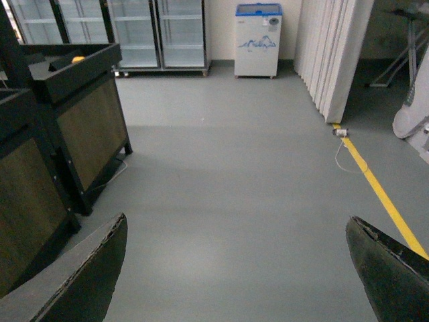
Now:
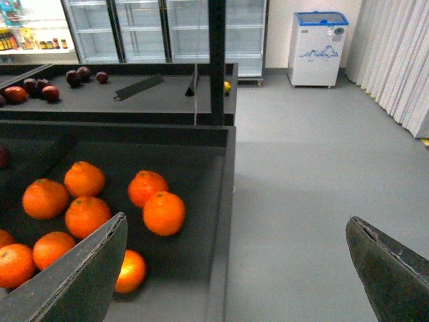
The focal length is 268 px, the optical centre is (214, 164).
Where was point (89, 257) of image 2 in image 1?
on the gripper
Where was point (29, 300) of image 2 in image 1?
on the gripper
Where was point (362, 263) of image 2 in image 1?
on the gripper
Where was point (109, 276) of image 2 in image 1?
on the gripper
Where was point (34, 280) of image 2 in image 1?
on the gripper
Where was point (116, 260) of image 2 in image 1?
on the gripper
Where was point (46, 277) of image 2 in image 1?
on the gripper
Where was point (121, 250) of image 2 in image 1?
on the gripper
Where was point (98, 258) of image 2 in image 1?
on the gripper
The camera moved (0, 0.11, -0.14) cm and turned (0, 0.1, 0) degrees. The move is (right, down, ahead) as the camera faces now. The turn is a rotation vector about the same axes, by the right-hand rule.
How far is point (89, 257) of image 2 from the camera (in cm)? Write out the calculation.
In image 1: it moves with the camera, so can't triangulate
Depth by eye ≈ 7.4 cm
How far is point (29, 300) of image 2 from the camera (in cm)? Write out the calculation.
In image 1: it moves with the camera, so can't triangulate
Depth by eye ≈ 6.0 cm
